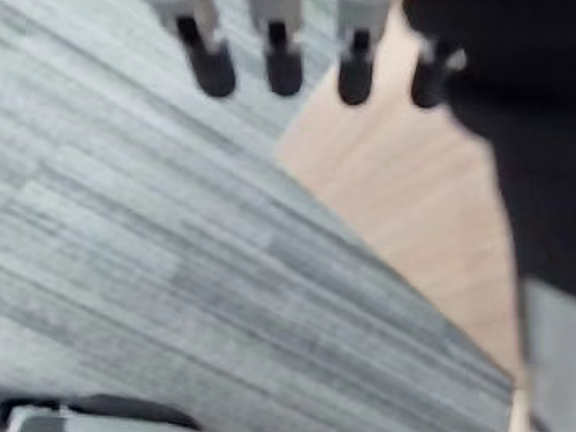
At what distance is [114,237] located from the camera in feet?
1.592

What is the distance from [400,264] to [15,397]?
354 millimetres

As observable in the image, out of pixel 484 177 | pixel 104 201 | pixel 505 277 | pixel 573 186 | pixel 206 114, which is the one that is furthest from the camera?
pixel 206 114

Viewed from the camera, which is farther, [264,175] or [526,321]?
[264,175]

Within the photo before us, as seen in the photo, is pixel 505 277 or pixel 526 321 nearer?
pixel 526 321

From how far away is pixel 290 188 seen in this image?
0.570 m

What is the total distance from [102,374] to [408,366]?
1.027ft

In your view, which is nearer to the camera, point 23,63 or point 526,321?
point 526,321

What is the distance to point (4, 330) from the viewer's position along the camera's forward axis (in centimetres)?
43.2

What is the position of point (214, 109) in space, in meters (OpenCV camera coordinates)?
(-0.084, -0.125, 0.571)

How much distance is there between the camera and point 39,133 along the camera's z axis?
49.4 centimetres

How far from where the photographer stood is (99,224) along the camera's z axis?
0.484m

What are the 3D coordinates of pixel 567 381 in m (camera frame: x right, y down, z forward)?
(0.032, 0.019, 0.054)

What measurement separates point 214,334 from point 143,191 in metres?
0.158

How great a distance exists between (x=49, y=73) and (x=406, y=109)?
1.214ft

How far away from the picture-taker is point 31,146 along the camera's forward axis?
0.487 metres

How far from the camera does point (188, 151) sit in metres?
0.542

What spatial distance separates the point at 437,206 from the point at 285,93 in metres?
0.252

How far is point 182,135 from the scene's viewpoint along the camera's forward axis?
54.5 cm

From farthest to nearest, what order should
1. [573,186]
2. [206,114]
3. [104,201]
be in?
1. [206,114]
2. [104,201]
3. [573,186]

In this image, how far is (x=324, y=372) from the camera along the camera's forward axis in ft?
1.680

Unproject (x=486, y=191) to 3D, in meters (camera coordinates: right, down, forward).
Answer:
(0.154, -0.020, 0.364)

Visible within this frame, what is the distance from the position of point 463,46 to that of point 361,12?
0.079 m
